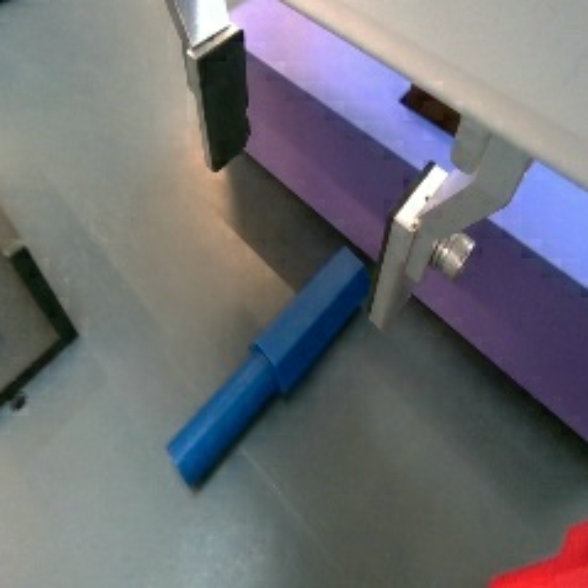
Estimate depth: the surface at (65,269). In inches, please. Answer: I'd estimate 7.5 inches.
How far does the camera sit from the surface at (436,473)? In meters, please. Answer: Its depth is about 0.152 meters.
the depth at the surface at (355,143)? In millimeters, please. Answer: Somewhere near 165 millimeters.
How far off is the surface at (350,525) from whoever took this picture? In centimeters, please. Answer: I'd say 14.2 centimeters.
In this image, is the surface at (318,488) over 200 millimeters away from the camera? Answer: No.
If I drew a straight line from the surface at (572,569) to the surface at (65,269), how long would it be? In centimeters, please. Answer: Roughly 21.5 centimeters.
